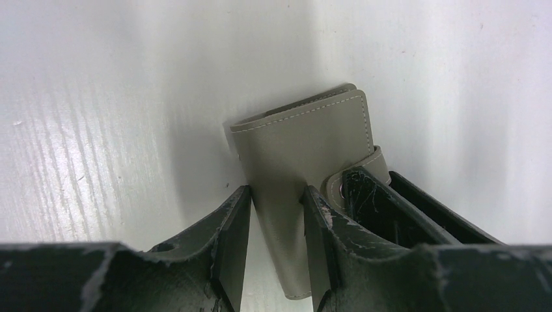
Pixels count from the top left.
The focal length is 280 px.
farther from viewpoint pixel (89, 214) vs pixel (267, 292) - Pixel (267, 292)
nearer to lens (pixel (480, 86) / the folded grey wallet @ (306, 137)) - The folded grey wallet @ (306, 137)
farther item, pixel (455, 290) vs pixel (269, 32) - Pixel (269, 32)
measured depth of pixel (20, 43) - 4in
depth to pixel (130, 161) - 5in
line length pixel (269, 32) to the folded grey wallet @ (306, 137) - 2in
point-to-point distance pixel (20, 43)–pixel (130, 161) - 2in
